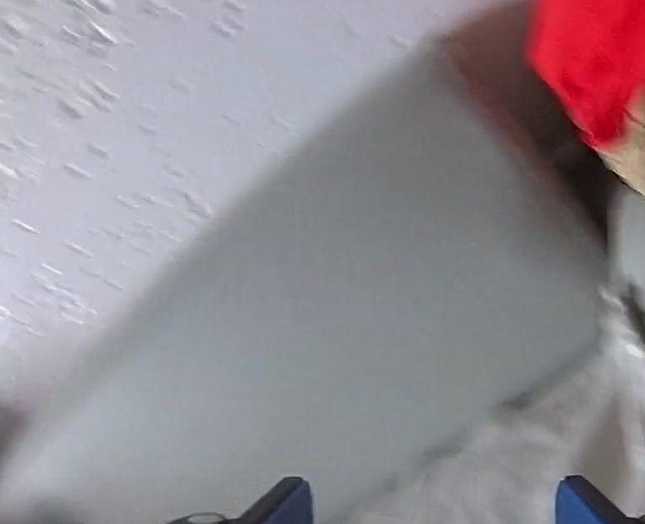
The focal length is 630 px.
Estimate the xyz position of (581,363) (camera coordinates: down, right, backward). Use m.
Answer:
(0.069, 0.178, -0.405)

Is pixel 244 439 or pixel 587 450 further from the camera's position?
pixel 244 439

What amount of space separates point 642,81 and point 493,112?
0.16 meters

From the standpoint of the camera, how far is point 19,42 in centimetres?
58.9

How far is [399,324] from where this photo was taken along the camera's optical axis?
490mm

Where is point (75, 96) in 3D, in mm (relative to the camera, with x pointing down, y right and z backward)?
(-174, -261, -610)

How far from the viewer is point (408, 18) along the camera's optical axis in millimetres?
544

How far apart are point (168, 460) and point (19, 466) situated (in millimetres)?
265

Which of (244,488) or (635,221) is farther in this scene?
(244,488)

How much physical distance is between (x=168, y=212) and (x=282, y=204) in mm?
191

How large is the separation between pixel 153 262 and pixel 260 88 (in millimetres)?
226

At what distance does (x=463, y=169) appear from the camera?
0.46 metres

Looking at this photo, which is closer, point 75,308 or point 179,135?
point 179,135

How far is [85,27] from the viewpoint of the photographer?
1.892 ft

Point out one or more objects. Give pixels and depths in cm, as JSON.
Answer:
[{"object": "red garment", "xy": [638, 2], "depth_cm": 30.5}]

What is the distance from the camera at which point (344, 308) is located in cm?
50.5

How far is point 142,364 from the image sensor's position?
23.25 inches

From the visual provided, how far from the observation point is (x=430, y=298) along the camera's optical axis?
0.48 m
